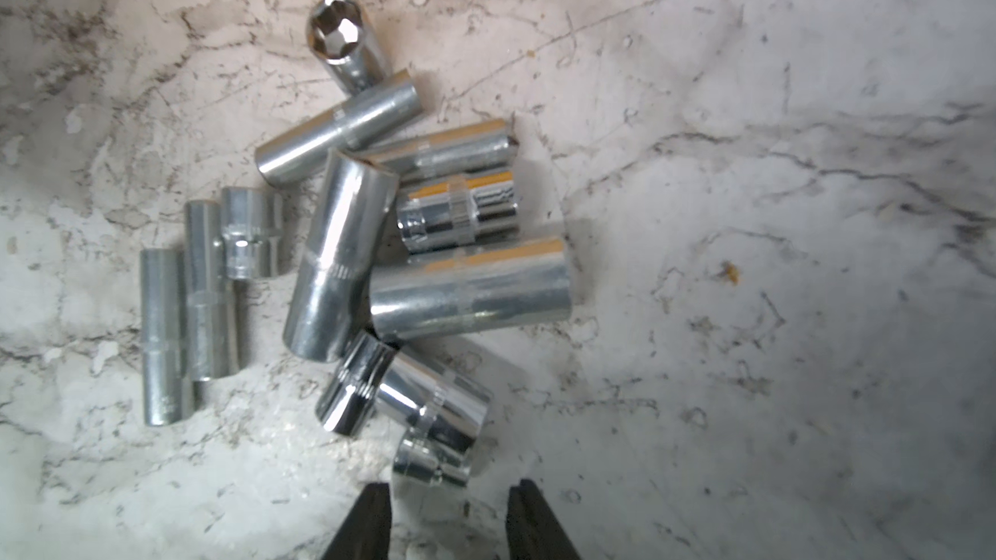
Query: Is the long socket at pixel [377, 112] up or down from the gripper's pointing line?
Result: up
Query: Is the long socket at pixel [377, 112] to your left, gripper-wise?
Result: yes
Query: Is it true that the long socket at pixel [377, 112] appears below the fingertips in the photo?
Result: no
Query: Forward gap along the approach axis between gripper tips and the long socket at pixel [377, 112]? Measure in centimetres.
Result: roughly 5.2 centimetres
